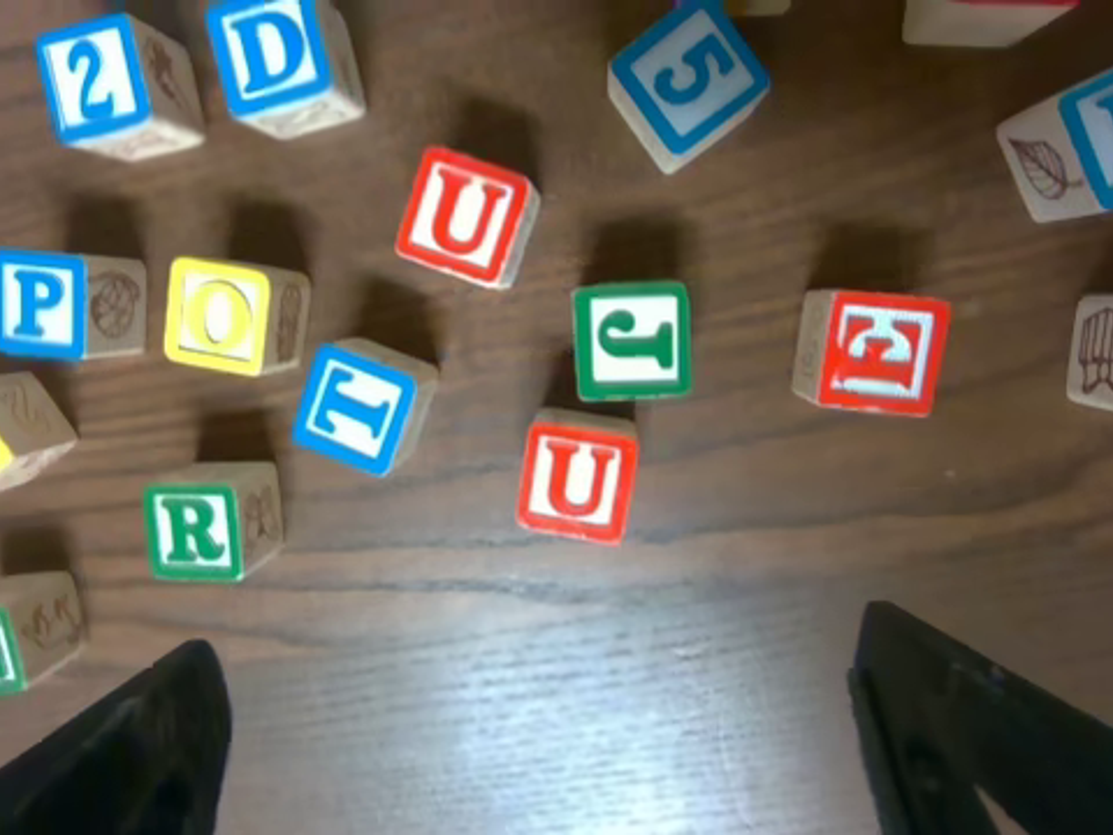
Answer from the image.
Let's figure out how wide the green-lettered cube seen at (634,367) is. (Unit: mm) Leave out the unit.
30
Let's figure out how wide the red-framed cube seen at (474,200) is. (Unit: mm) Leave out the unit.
33
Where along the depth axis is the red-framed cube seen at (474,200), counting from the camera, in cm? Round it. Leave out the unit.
20
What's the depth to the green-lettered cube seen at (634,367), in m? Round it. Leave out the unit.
0.20
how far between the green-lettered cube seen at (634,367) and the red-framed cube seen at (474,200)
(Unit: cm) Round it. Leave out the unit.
6
